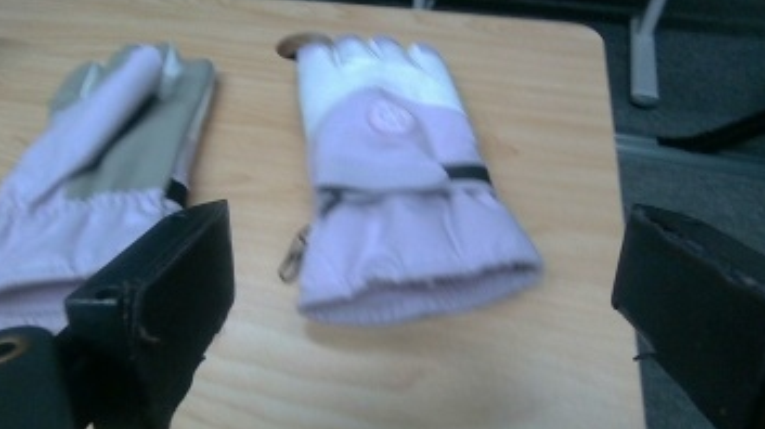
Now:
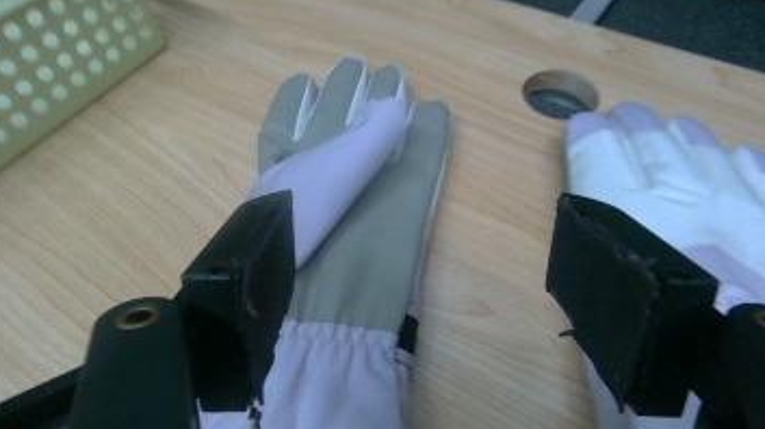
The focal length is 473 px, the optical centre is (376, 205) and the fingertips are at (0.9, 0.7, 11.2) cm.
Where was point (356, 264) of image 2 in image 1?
[130, 159]
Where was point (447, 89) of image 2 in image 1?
[219, 58]
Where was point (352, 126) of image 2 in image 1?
[117, 70]
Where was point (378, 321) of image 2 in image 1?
[146, 184]
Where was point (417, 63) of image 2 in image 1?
[194, 46]
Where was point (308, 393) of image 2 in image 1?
[88, 232]
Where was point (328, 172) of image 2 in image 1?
[99, 105]
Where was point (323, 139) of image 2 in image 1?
[98, 88]
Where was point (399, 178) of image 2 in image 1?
[168, 105]
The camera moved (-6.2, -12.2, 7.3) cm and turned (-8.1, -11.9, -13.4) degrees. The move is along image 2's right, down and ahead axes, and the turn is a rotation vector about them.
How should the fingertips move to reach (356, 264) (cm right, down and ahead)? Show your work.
Same point in image 1: (130, 159)
Lens distortion: small
With the camera's turn undone = (130, 159) rotated by (8.1, 11.9, 13.4) degrees = (262, 54)
Disparity in y = 54 - 264 = -210 px
Pixels from centre = 54 - 205 = -151 px
Depth = (focal length × move down - pixels from centre × move ahead) / disparity = (473 × (-12.2) - (-151) × 7.3) / (-210) = (-5770.6 - (-1102.3)) / (-210) = -4668.3 / (-210) = 22.2 cm
Right of the camera = (x - centre x) × depth / focal length = (356 - 376) × 22.2 / 473 = -0.9 cm
Down from the camera = (y - centre y) × depth / focal length = (264 - 205) × 22.2 / 473 = 2.8 cm
Offset = (right, down, depth) - fingertips = (-0.9, 2.8, 22.2) - (0.9, 0.7, 11.2) = (-1.8, 2.1, 11.0) cm
Between the fingers? no
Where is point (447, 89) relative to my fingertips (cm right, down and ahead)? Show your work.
Same point in image 1: (219, 58)
Lens distortion: small
With the camera's turn undone = (219, 58) rotated by (8.1, 11.9, 13.4) degrees = (362, -34)
Disparity in y = -34 - 89 = -123 px
Pixels from centre = -34 - 205 = -239 px
Depth = (focal length × move down - pixels from centre × move ahead) / disparity = (473 × (-12.2) - (-239) × 7.3) / (-123) = (-5770.6 - (-1744.7)) / (-123) = -4025.9 / (-123) = 32.7 cm
Right of the camera = (x - centre x) × depth / focal length = (447 - 376) × 32.7 / 473 = 4.9 cm
Down from the camera = (y - centre y) × depth / focal length = (89 - 205) × 32.7 / 473 = -8.0 cm
Offset = (right, down, depth) - fingertips = (4.9, -8.0, 32.7) - (0.9, 0.7, 11.2) = (4.0, -8.7, 21.5) cm
Between the fingers? no
